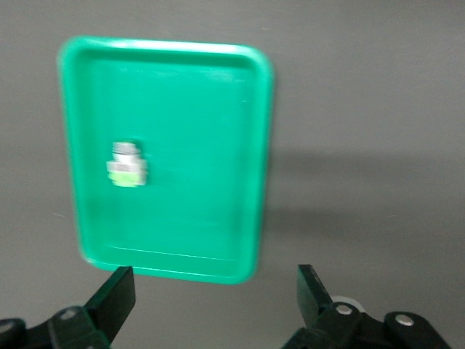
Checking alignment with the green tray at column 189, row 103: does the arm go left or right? My answer: left.
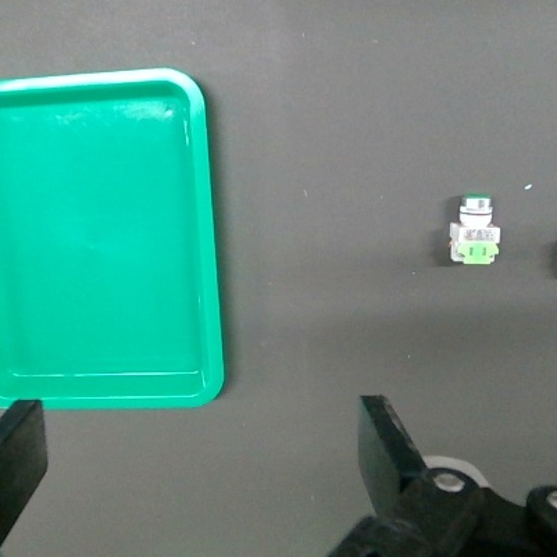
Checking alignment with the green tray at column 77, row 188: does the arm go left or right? My answer: left.
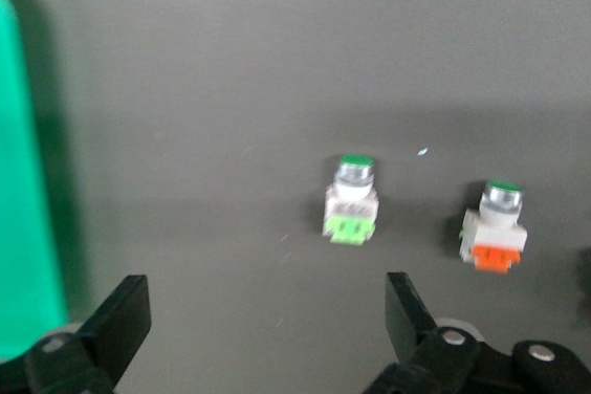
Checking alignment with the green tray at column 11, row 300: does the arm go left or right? My answer: left.
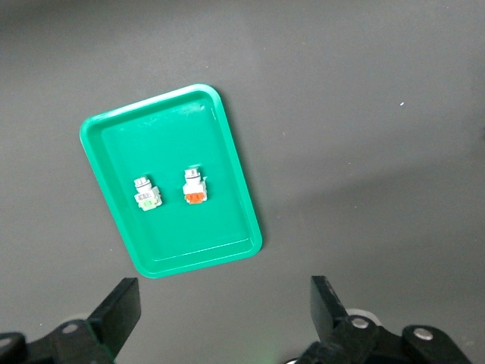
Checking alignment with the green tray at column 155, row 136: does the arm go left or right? My answer: left.
